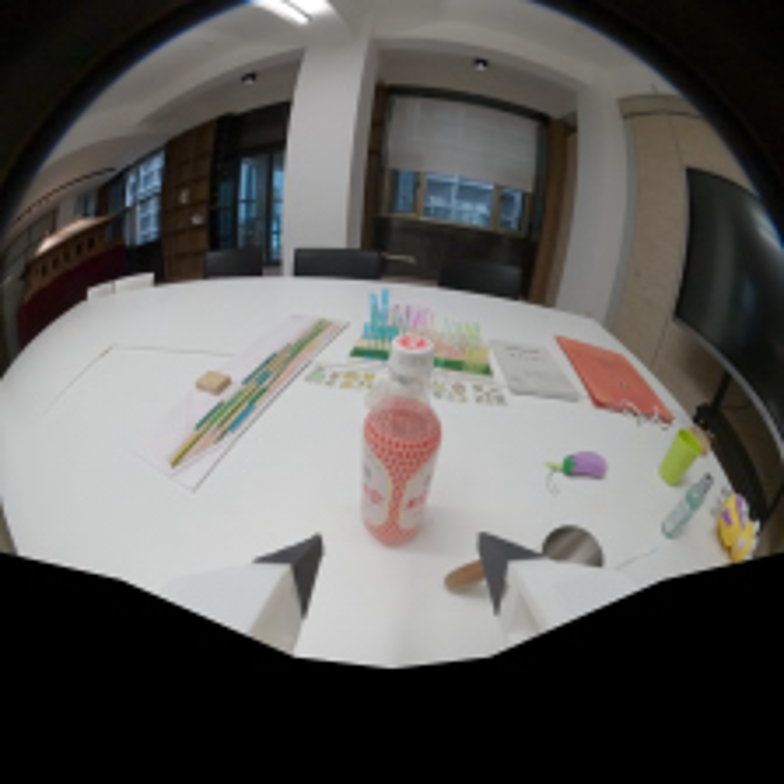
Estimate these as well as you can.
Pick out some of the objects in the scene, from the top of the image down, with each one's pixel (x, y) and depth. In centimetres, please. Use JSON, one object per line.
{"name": "black chair", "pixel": [243, 260], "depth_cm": 165.1}
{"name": "black chair", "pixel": [348, 264], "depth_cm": 148.6}
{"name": "black chair", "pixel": [502, 281], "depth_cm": 156.1}
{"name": "gray booklet", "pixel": [526, 369], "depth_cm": 64.8}
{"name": "orange notebook", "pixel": [610, 379], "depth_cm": 65.7}
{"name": "sticker sheet", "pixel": [358, 379], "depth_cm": 58.0}
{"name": "beige eraser block", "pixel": [215, 383], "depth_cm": 50.0}
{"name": "sticker sheet", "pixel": [442, 390], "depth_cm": 57.1}
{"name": "sticker sheet", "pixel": [484, 393], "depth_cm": 57.3}
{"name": "pink drink bottle", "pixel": [400, 428], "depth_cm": 22.1}
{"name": "purple eggplant toy", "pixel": [586, 463], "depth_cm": 38.6}

